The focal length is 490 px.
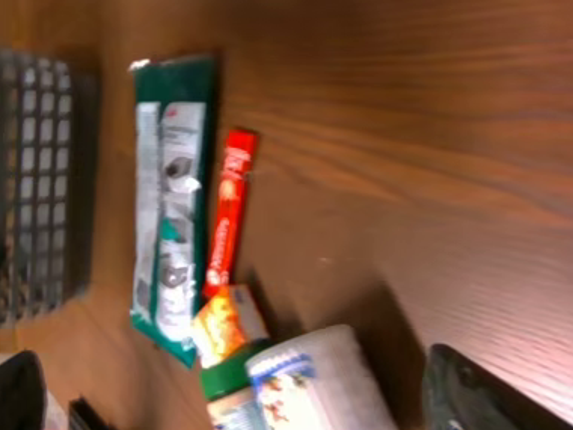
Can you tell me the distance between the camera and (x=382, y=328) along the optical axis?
33.3cm

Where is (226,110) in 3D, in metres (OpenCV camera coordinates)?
(-0.054, -0.093, 0.436)

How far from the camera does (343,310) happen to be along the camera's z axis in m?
0.355

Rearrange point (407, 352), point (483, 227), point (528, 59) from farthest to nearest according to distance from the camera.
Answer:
point (407, 352)
point (483, 227)
point (528, 59)

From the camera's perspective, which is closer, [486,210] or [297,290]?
[486,210]

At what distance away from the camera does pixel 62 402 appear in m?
0.784

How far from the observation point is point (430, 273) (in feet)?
1.008

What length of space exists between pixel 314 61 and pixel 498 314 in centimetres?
20.7

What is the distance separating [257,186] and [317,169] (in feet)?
0.220

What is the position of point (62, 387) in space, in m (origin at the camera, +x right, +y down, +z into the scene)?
(-0.376, 0.289, 0.780)

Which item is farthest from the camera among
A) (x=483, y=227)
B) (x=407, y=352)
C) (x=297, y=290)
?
(x=297, y=290)

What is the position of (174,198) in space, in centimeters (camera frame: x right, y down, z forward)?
(-10.7, -1.6, 45.5)

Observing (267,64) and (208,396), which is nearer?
(208,396)

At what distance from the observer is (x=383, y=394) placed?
33.4 cm

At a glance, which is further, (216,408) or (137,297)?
(137,297)

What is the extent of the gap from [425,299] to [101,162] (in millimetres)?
476

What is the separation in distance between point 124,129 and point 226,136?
8.08 inches

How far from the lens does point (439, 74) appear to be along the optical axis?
296 millimetres

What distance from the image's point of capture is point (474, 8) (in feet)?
0.920

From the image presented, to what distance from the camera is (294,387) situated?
0.293 metres

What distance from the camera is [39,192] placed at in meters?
0.579

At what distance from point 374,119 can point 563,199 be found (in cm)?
12.0

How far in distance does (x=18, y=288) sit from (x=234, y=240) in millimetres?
347
